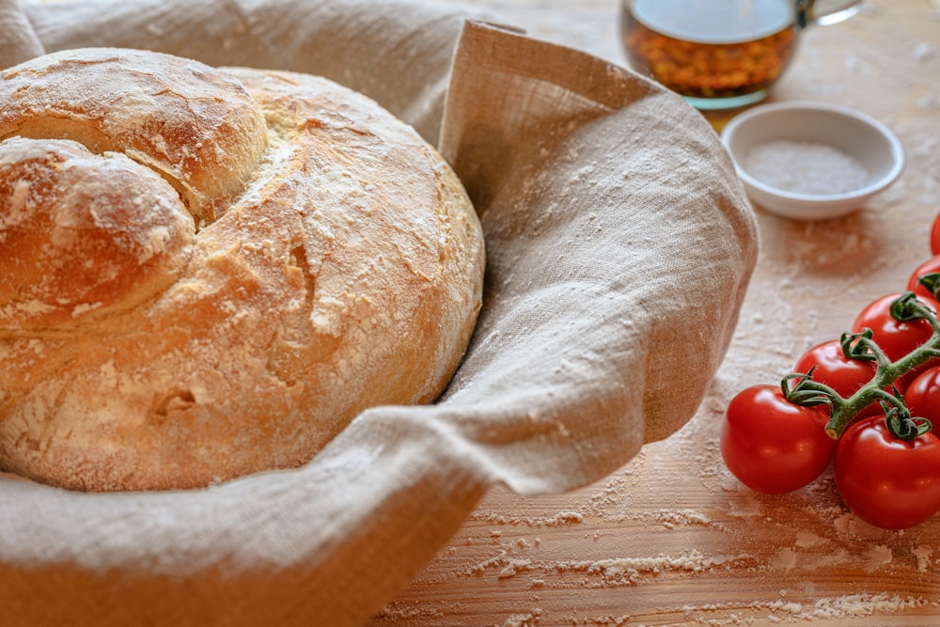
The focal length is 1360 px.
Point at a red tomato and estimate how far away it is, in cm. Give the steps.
Pixel: (775, 440)
Opposite edges: (725, 415), (825, 467)
Apparent span = √((825 − 725)² + (467 − 415)²) = 113 px
Physical span ≈ 4.1 cm
Depth = focal length × physical span / apparent span = 1360 × 4.1 / 113 = 49.3 cm
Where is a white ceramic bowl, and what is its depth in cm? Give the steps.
Pixel: (813, 138)
Opposite edges: (725, 144), (901, 166)
Apparent span = √((901 − 725)² + (166 − 144)²) = 177 px
Physical span ≈ 8.3 cm
Depth = focal length × physical span / apparent span = 1360 × 8.3 / 177 = 63.8 cm
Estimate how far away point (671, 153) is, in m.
0.506
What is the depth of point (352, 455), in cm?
42.5
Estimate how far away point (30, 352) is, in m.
0.446
